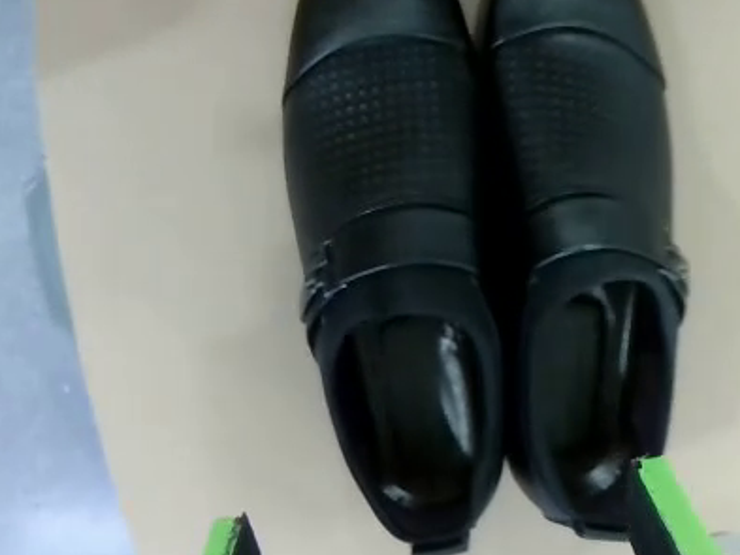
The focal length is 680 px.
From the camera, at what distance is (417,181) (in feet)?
0.812

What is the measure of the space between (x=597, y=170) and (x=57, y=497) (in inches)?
57.46

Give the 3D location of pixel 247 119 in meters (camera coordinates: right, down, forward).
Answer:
(-0.058, -0.075, 0.314)

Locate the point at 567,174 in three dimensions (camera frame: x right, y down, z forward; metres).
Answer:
(0.075, -0.040, 0.249)

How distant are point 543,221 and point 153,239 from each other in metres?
0.192

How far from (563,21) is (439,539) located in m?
0.217

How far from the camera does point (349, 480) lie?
353 millimetres

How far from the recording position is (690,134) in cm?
30.5

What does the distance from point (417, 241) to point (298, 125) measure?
0.275ft

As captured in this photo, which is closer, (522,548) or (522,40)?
(522,40)

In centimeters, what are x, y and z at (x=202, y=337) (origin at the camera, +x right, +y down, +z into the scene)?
(-8.6, 3.0, 34.0)

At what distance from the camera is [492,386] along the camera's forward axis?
249mm

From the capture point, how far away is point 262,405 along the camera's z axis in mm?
347

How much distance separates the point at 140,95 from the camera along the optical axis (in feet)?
1.030

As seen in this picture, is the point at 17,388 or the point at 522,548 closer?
the point at 522,548

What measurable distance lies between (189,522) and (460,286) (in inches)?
9.23

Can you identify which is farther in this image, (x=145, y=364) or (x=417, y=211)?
(x=145, y=364)

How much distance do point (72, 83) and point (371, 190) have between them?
0.580ft

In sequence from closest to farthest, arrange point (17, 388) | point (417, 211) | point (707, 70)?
1. point (417, 211)
2. point (707, 70)
3. point (17, 388)

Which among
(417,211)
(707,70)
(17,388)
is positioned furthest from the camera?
(17,388)

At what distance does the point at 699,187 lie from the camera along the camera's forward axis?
0.311 m

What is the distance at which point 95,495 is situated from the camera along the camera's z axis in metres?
1.349

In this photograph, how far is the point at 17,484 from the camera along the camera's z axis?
136.2cm
